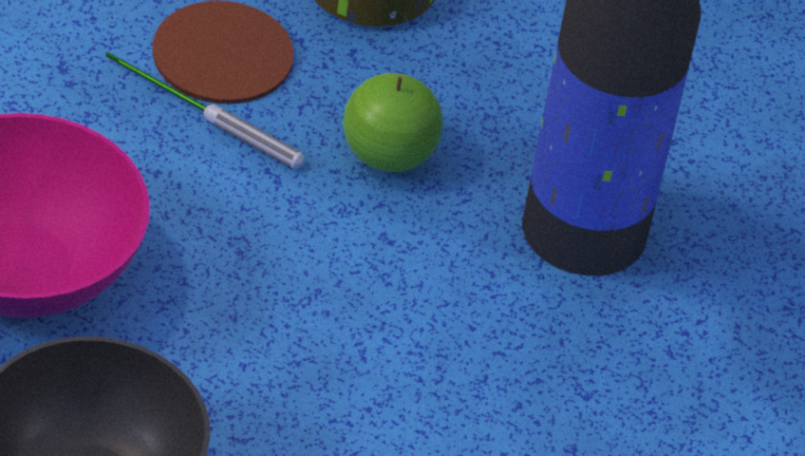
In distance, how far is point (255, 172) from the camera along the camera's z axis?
200.8 centimetres

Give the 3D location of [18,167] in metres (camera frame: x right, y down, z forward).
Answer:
(-0.225, -0.035, 1.957)

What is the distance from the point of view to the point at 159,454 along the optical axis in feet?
6.037

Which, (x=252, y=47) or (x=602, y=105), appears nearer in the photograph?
(x=602, y=105)

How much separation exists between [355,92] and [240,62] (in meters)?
0.099

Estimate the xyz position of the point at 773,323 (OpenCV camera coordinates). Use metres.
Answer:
(0.219, 0.056, 1.971)

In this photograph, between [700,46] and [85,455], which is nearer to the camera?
[85,455]

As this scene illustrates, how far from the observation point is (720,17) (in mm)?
2147

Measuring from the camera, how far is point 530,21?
2.125 m

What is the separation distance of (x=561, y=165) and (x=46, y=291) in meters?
0.305

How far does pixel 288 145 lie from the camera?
6.597ft

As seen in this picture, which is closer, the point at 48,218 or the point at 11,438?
the point at 11,438

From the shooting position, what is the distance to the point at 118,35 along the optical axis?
207.5 centimetres

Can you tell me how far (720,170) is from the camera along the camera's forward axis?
205.3cm

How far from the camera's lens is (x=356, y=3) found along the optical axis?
2.086 meters

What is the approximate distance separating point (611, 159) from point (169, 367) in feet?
0.929

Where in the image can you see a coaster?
(222,52)

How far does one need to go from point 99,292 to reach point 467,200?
253mm
